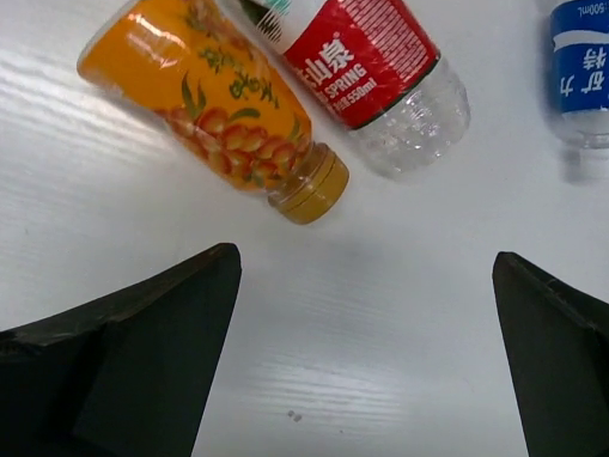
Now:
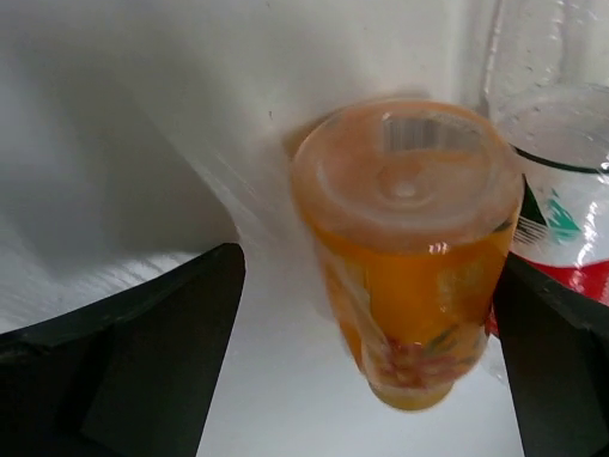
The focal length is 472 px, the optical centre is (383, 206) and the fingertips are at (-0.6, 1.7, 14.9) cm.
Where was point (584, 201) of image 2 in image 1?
out of view
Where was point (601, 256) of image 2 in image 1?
out of view
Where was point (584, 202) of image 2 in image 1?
out of view
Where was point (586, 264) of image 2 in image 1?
[318, 10]
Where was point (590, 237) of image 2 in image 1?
out of view
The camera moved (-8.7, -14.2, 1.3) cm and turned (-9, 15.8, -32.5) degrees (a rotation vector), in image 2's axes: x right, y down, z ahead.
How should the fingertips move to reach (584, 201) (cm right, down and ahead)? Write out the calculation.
In image 1: out of view, so can't triangulate
Depth by eye: about 14.3 cm
Right of the camera = (x - centre x) * depth / focal length = (584 - 383) * 14.3 / 472 = 6.1 cm
Down from the camera = (y - centre y) * depth / focal length = (201 - 206) * 14.3 / 472 = -0.2 cm
From the fingertips = (right, down, depth) - fingertips = (6.1, -0.2, 14.3) - (-0.6, 1.7, 14.9) = (6.7, -1.9, -0.6) cm
Between the fingers? no
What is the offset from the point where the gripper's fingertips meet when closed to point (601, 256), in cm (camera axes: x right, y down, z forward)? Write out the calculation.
In image 1: out of view, so can't triangulate
Depth by eye: about 15.6 cm
Right of the camera = (x - centre x) * depth / focal length = (601 - 383) * 15.6 / 472 = 7.2 cm
Down from the camera = (y - centre y) * depth / focal length = (256 - 206) * 15.6 / 472 = 1.7 cm
From the fingertips = (right, down, depth) - fingertips = (7.2, 1.7, 15.6) - (-0.6, 1.7, 14.9) = (7.8, 0.0, 0.7) cm
Between the fingers? no
